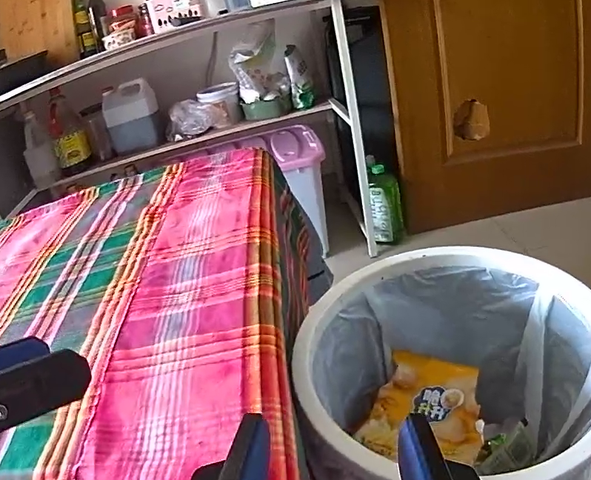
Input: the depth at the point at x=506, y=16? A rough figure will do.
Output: 1.07 m
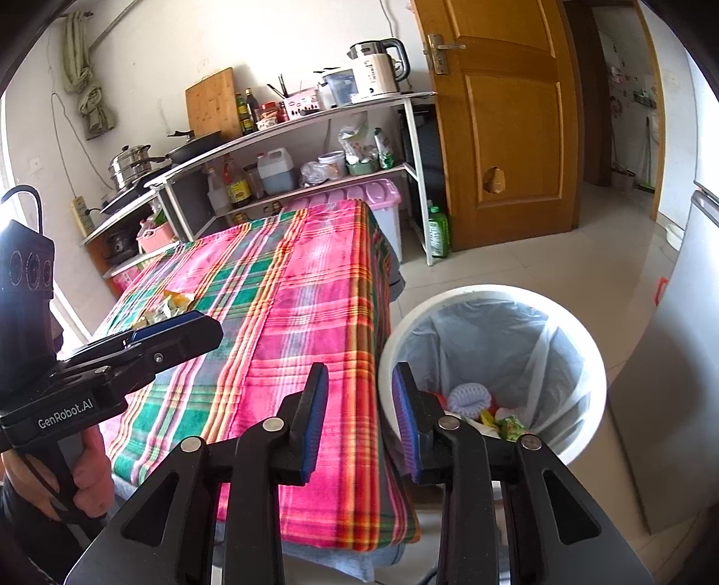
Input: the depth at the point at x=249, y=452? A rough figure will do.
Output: 0.06 m
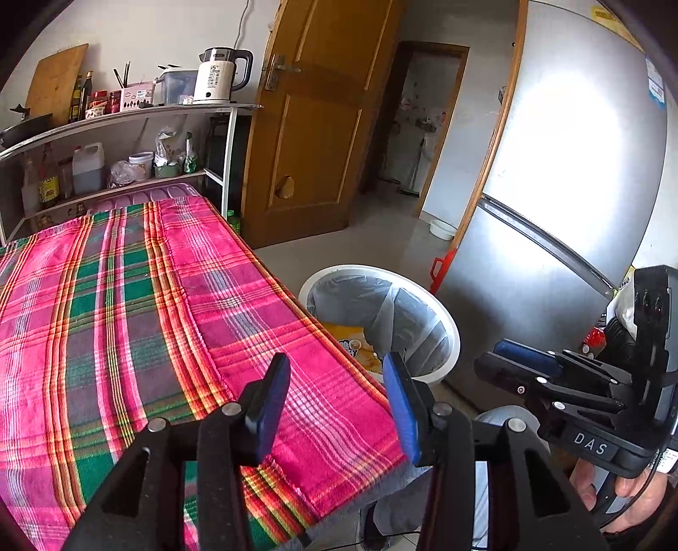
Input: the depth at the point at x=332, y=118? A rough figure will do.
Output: 1.13 m
